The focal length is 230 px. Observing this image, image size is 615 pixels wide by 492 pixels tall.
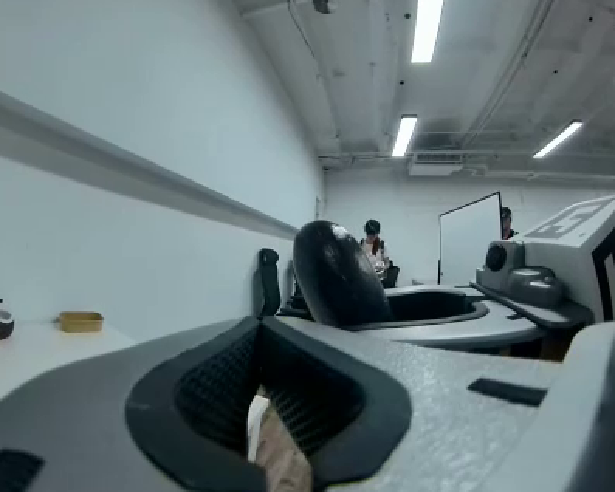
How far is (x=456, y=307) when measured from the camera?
0.506 ft

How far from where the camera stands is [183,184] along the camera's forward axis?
1206mm

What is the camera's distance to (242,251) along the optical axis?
2011 millimetres

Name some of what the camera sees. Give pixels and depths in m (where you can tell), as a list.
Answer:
- table (20, 356)
- eggplant (340, 274): 0.132 m

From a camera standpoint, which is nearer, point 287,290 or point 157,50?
point 157,50

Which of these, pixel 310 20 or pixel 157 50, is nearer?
pixel 157 50

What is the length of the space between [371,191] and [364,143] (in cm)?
103.5

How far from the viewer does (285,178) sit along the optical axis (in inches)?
99.68

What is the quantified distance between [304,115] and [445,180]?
10.431 ft

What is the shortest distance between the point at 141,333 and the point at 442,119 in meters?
4.439

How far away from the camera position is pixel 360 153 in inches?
162.70

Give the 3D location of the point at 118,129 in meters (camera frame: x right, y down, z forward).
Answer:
(-0.733, -0.445, 0.646)

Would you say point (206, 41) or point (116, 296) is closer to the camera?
point (116, 296)

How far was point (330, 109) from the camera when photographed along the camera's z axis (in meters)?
2.679

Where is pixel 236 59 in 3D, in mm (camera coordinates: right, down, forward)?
(-498, -1436, 1380)

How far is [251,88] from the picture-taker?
165.2 cm

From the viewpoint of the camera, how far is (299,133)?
2997 mm

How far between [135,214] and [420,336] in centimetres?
122.9
